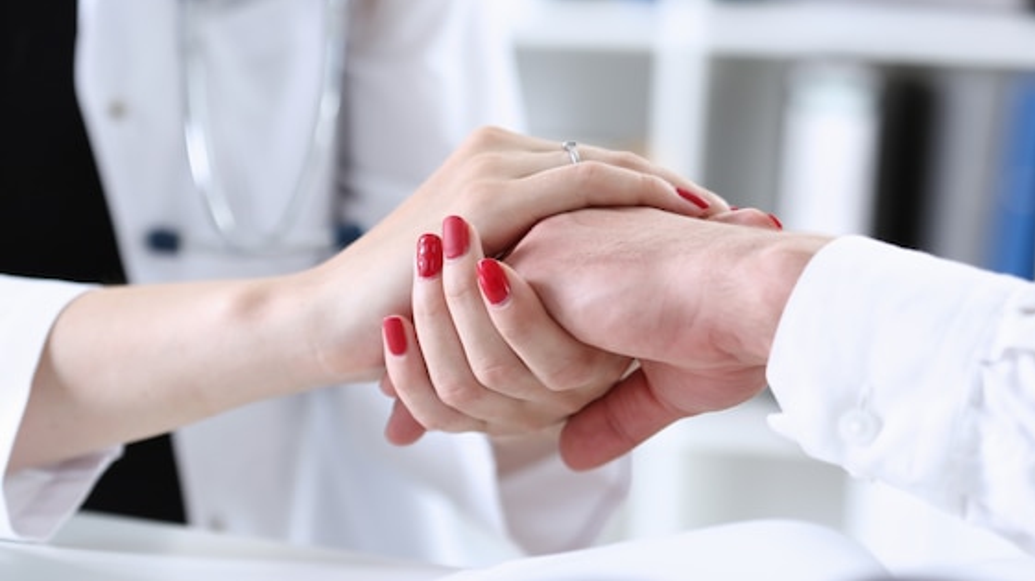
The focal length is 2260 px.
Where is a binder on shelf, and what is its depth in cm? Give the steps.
Position in the image: (1021, 179)
Edge pixels: (1010, 273), (1032, 74)
Size in pixels = √((1032 - 1010)² + (273 - 74)²) = 200 px
True size ≈ 25.0 cm
Distance from the camera = focal length · true size / size in pixels = 2260 · 25.0 / 200 = 282.5 cm
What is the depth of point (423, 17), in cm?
214.2
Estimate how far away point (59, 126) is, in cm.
202.9
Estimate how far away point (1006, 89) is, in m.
2.816
